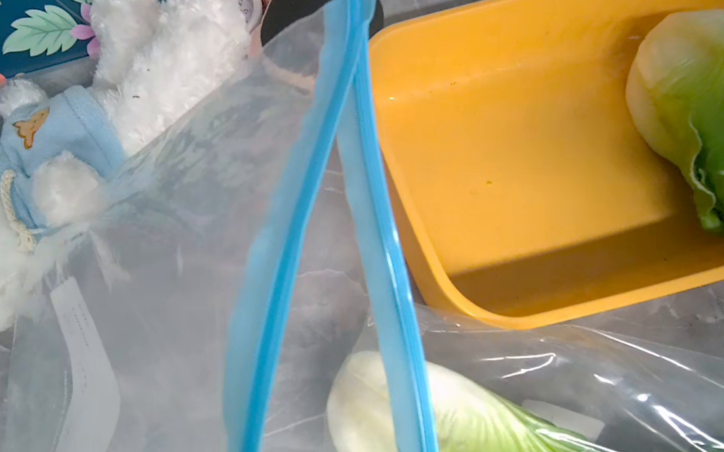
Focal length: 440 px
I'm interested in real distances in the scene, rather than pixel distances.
### What is the direct line distance between point (685, 260) and point (679, 422)?
12.2 cm

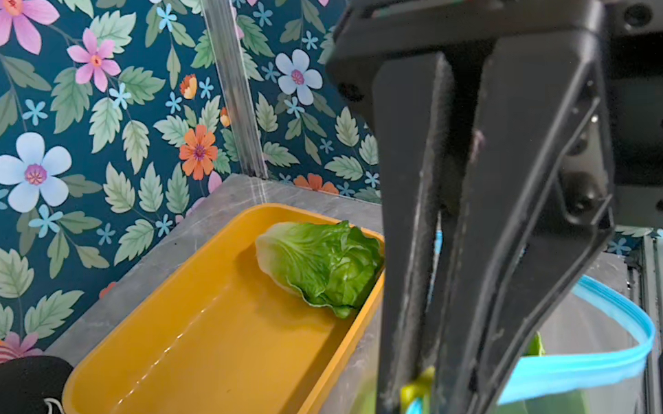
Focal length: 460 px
### What is the direct line distance between point (137, 325) and point (108, 139)?
26.0 cm

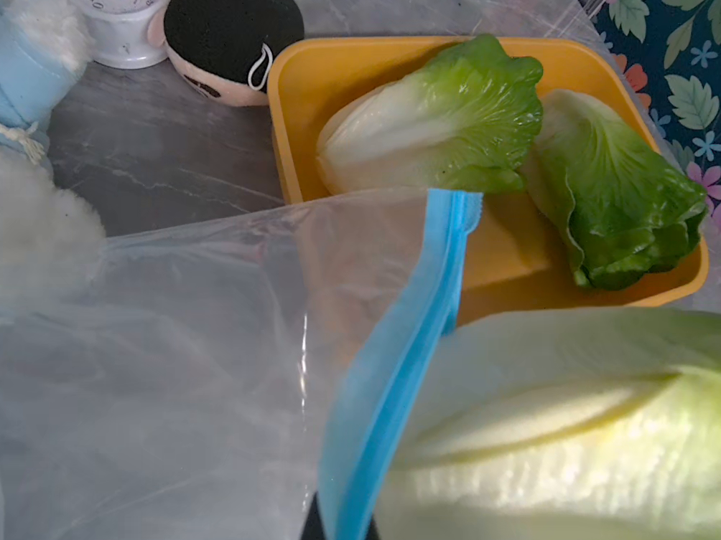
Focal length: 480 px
### What is the direct line distance between point (3, 206) and point (240, 81)?
17.1 cm

